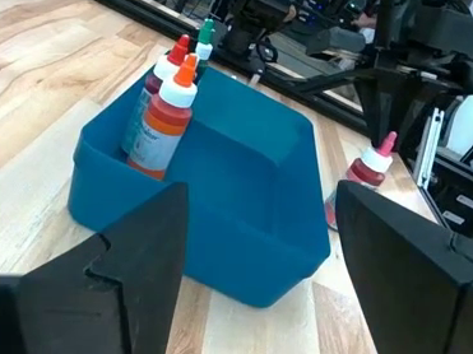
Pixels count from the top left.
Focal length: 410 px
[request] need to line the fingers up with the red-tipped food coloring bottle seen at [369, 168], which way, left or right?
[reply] right
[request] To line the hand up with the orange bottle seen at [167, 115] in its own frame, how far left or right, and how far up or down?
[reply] left 5.8 cm / down 4.4 cm
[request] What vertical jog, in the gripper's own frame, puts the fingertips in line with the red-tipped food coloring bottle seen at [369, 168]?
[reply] down 12.2 cm
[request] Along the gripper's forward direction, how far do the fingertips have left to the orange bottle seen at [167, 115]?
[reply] 20.9 cm
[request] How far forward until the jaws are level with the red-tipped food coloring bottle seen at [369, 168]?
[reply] 27.9 cm
